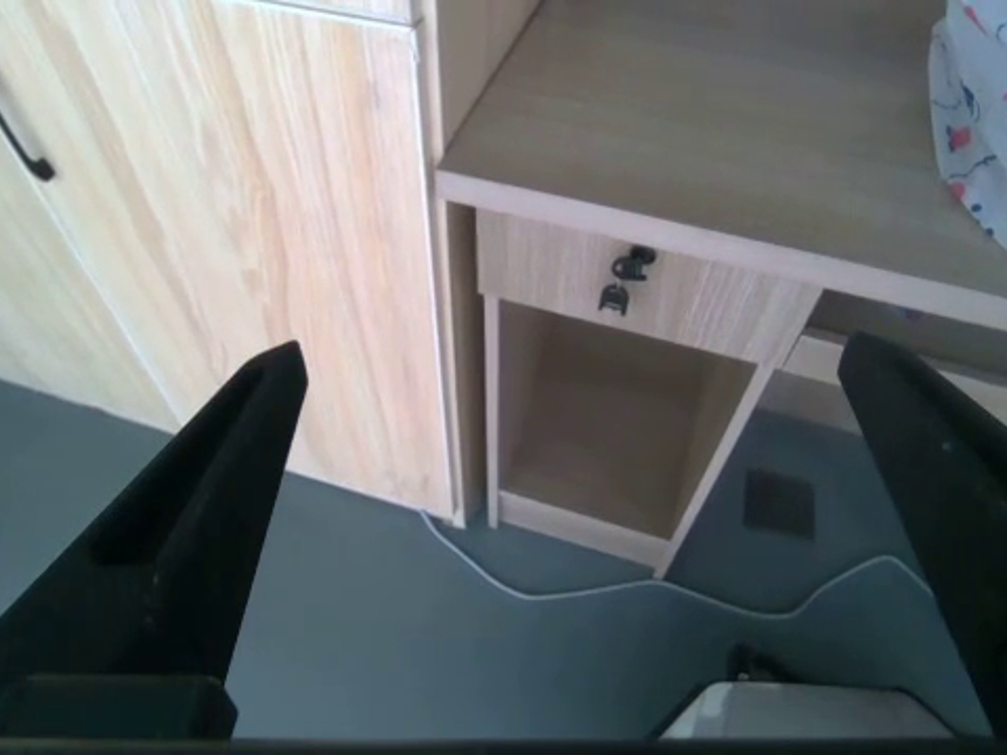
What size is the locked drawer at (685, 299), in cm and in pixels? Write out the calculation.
True size ≈ 29.6 cm
Opposite edges: (479, 249), (803, 328)
Size in the image = √((803 − 479)² + (328 − 249)²) = 333 px
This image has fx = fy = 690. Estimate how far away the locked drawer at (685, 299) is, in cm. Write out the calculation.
Distance from the camera = focal length × true size / size in the image = 690 × 29.6 / 333 = 61.3 cm
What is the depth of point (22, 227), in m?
0.797
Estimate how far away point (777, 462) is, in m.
1.233
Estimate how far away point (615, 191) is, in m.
0.558
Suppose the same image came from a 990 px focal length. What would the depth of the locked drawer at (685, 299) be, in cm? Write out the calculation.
Distance from the camera = focal length × true size / size in the image = 990 × 29.6 / 333 = 88.0 cm
